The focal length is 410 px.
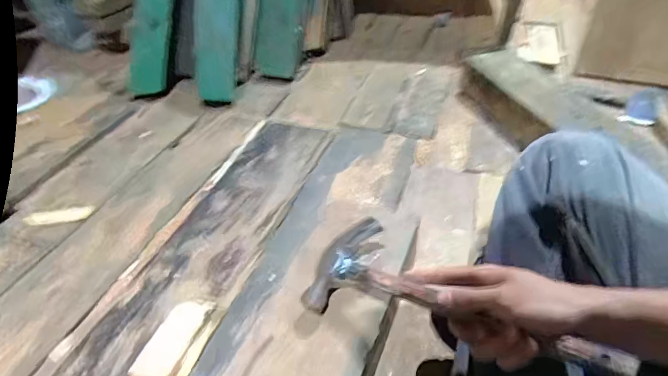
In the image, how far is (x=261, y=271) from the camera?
665 millimetres

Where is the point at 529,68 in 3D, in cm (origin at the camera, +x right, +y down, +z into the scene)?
(51.3, -31.5, 108.9)

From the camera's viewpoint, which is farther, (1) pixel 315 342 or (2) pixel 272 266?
(2) pixel 272 266

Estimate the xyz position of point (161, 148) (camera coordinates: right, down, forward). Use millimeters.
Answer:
(-433, -99, 1043)

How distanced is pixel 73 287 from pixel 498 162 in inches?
32.82

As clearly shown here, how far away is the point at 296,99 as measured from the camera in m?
1.128

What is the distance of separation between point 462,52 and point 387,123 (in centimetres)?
48.4

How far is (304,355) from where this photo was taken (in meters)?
0.472

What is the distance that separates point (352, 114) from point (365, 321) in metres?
0.648

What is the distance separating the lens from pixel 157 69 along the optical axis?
1208 mm

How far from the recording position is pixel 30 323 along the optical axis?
2.057ft

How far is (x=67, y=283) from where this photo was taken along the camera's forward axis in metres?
0.689

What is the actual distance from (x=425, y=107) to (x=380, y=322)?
2.342 ft

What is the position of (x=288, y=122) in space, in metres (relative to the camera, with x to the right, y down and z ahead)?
(-0.115, -0.165, 1.047)

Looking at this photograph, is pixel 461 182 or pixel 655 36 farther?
pixel 655 36

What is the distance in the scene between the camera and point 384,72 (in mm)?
1226

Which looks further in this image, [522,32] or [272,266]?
[522,32]

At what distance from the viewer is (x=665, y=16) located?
107.6cm

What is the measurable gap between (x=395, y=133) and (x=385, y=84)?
0.768 feet

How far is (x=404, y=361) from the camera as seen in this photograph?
0.553 m

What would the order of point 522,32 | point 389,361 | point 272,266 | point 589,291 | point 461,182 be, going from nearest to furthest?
1. point 589,291
2. point 389,361
3. point 272,266
4. point 461,182
5. point 522,32

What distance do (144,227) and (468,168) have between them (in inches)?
25.96

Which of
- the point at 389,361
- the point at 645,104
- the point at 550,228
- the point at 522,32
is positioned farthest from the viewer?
the point at 522,32
